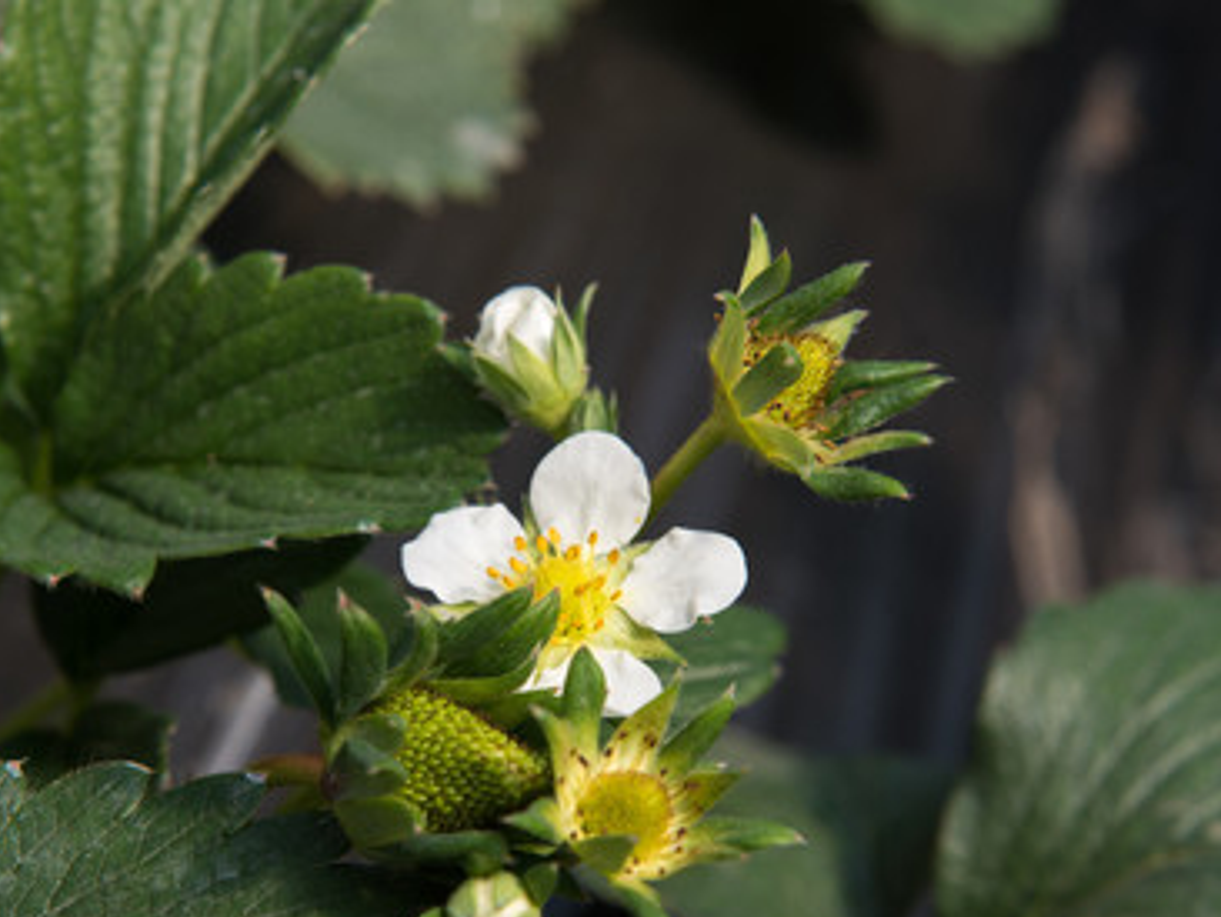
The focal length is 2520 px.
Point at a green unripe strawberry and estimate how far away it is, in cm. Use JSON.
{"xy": [462, 765], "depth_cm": 19.8}
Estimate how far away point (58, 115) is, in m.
0.236
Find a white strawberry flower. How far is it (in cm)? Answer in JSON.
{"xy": [585, 565], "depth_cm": 21.4}
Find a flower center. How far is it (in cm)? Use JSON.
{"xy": [565, 581], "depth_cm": 21.3}
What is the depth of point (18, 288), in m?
0.236
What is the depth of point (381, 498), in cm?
22.0
